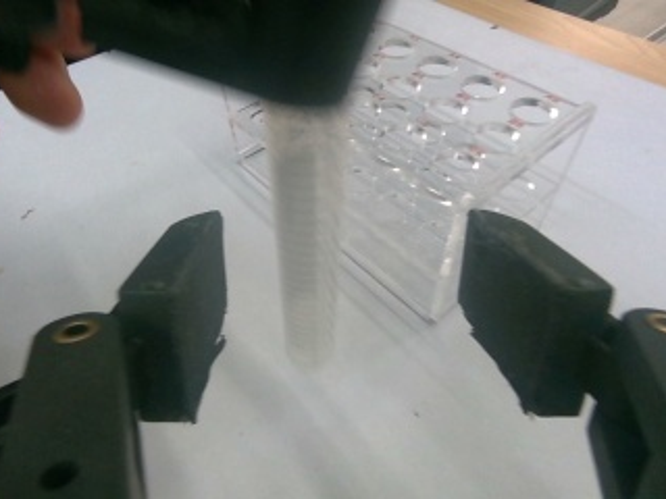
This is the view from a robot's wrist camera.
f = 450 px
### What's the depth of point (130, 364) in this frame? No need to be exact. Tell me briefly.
Maybe 7 centimetres.

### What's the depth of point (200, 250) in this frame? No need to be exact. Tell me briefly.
Maybe 9 centimetres.

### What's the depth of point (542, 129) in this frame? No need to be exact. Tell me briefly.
Maybe 17 centimetres.

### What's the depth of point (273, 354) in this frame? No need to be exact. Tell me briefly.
Maybe 19 centimetres.

